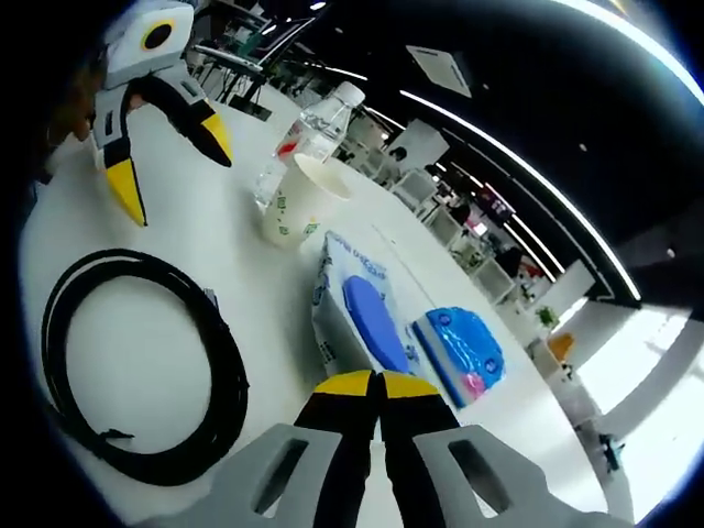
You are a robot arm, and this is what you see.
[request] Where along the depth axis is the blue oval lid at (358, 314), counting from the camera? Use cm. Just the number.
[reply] 15.9
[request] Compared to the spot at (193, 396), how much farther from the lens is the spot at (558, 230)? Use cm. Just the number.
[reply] 372.7
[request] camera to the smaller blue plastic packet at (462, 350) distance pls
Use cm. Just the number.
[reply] 26.1
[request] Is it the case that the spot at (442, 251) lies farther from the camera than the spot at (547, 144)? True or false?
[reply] false
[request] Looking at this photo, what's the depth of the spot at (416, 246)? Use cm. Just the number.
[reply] 65.5
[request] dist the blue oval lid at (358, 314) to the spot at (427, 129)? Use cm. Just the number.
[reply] 522.2
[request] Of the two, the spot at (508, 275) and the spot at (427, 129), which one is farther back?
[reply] spot at (427, 129)
